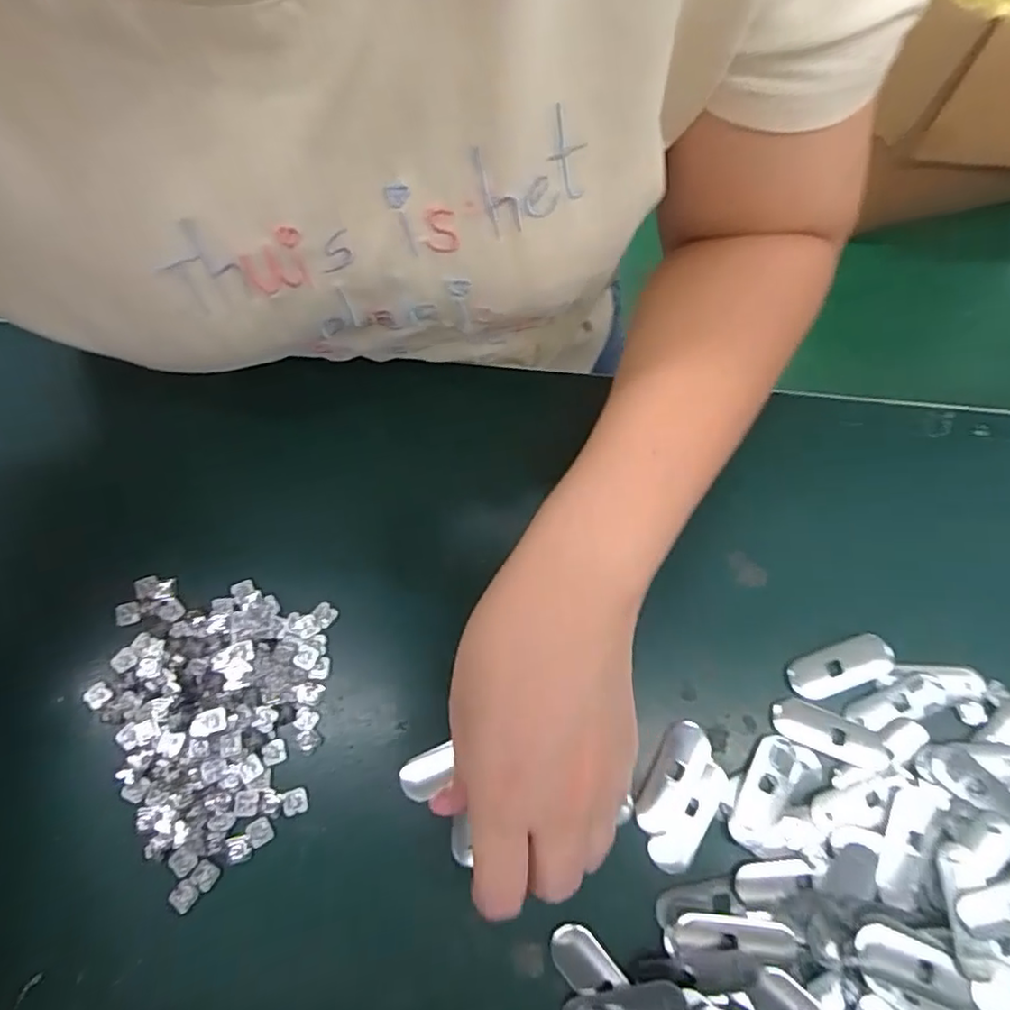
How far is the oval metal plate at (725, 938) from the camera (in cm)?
26.4
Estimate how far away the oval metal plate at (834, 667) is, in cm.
29.8
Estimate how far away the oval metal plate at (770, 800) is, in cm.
27.9
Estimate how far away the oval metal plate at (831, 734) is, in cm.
28.8
